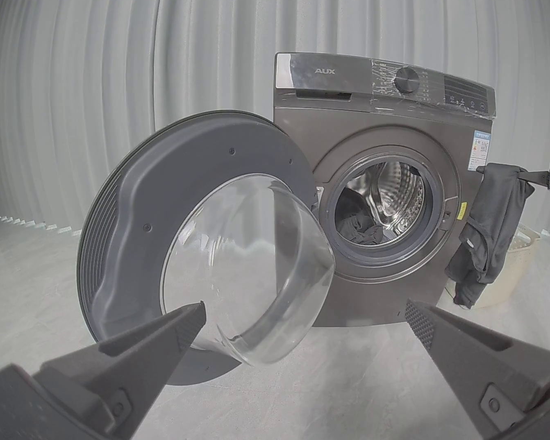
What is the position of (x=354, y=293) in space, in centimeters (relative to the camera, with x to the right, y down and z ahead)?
(24.5, 23.5, 63.1)

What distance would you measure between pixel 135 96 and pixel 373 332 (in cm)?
147.7

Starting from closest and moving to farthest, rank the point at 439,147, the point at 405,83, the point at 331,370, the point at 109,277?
the point at 109,277 < the point at 405,83 < the point at 439,147 < the point at 331,370

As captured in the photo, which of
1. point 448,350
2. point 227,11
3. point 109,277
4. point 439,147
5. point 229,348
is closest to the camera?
point 448,350

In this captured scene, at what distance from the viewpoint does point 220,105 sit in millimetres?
912

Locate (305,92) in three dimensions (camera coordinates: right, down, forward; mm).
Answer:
(60, -271, 404)

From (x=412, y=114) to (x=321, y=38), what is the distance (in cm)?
64.4

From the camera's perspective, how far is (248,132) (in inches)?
10.28

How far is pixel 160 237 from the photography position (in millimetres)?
212

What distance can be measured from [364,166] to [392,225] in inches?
16.49

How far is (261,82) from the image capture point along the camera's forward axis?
0.859m

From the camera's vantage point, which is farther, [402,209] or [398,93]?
[402,209]

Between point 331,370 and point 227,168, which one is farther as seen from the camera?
point 331,370

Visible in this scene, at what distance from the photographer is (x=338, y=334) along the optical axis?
0.704 metres

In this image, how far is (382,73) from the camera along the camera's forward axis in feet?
1.191

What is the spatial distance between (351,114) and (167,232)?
0.420m

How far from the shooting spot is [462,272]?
43.5 centimetres

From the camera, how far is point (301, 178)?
39.5cm

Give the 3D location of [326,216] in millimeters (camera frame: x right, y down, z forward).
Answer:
(129, -9, 535)

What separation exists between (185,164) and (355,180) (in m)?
0.678

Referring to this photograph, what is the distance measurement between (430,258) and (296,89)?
0.610 metres

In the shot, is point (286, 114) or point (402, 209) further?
point (402, 209)

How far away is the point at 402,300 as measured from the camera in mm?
634
